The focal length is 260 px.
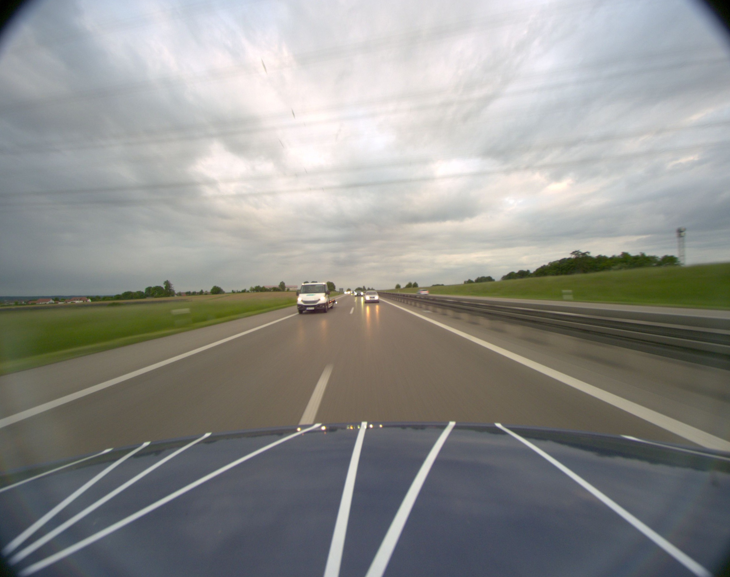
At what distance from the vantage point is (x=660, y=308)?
665 inches

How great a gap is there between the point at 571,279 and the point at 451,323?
34.0 m

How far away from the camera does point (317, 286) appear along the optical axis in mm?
19132

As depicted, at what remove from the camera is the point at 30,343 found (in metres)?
7.60

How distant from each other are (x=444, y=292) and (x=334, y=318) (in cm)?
5614

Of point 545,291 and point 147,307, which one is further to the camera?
point 545,291

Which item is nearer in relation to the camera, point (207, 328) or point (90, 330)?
point (90, 330)

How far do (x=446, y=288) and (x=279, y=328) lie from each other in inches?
2748

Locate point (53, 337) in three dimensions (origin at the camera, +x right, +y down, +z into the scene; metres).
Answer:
(-10.86, 1.72, 9.05)

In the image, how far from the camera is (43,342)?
814cm

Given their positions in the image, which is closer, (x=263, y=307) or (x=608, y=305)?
(x=608, y=305)

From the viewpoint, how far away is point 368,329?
35.2ft

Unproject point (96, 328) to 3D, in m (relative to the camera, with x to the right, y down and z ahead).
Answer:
(-10.63, 1.57, 10.27)

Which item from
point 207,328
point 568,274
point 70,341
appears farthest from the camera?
point 568,274

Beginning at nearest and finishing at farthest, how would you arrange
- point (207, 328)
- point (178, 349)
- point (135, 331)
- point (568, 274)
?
point (178, 349) < point (135, 331) < point (207, 328) < point (568, 274)

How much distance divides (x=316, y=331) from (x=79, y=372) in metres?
6.51

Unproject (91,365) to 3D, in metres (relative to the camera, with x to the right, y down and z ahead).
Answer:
(-7.02, 1.98, 6.66)

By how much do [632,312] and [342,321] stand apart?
17038 mm

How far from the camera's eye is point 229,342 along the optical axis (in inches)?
353

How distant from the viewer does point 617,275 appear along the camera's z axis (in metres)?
29.8

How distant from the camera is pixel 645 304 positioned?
60.7 feet

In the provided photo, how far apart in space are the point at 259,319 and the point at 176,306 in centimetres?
884

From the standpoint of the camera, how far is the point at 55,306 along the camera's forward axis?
14.7 metres
